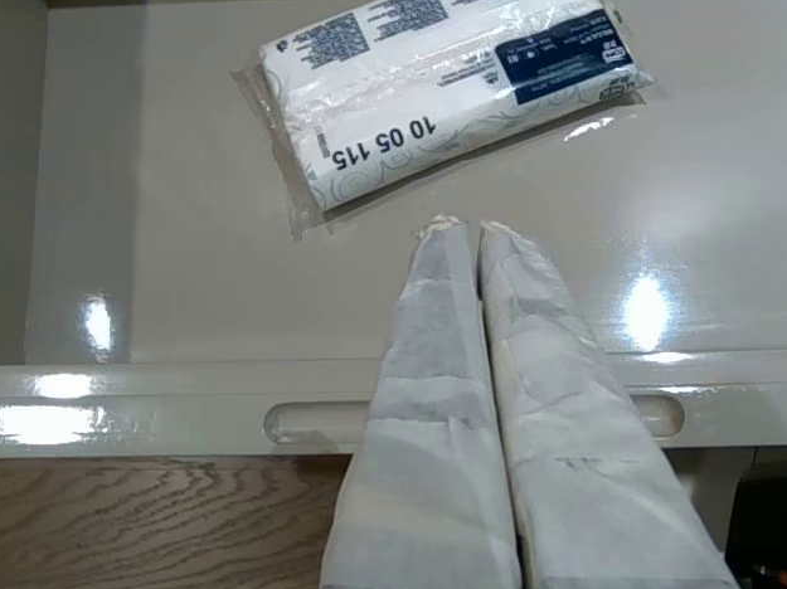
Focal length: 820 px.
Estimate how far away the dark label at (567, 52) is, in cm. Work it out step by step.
Real size ≈ 6.5 cm
Edge pixels: (507, 75), (617, 35)
Size in pixels = sqrt((617 - 507)^2 + (75 - 35)^2) = 117 px
Distance = focal length * real size / size in pixels = 820 * 6.5 / 117 = 45.6 cm
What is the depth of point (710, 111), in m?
0.47
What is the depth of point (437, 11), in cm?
44.7
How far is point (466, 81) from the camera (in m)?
0.43
